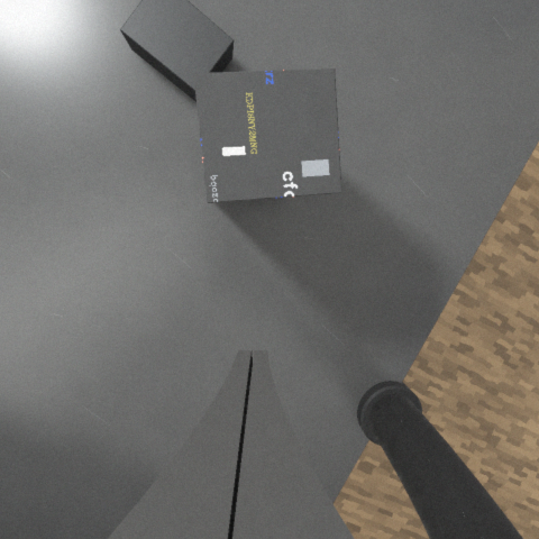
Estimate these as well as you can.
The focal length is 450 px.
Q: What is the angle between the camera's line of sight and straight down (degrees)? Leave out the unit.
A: 10
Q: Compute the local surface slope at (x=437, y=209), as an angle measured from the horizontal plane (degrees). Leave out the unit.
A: 0
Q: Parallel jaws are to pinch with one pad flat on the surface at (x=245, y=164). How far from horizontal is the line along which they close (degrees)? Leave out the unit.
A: 90
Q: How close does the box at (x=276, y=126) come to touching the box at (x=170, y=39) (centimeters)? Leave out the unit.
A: 3.1
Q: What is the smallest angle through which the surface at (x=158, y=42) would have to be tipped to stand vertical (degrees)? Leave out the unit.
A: 90
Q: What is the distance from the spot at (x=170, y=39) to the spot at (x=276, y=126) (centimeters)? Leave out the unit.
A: 23.5
